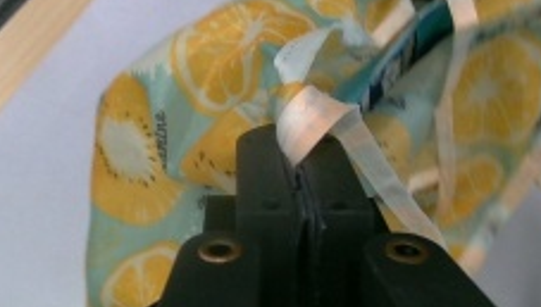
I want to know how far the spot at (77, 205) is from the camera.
The spot at (77, 205) sits about 389 millimeters away.

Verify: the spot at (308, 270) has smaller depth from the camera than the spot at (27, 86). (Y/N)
Y

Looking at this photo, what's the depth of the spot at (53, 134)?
Approximately 414 millimeters.

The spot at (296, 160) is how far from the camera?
I'd estimate 100 millimeters.

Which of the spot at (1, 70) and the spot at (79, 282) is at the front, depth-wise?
The spot at (79, 282), I think.

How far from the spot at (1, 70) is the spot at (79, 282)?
214 millimeters or so.

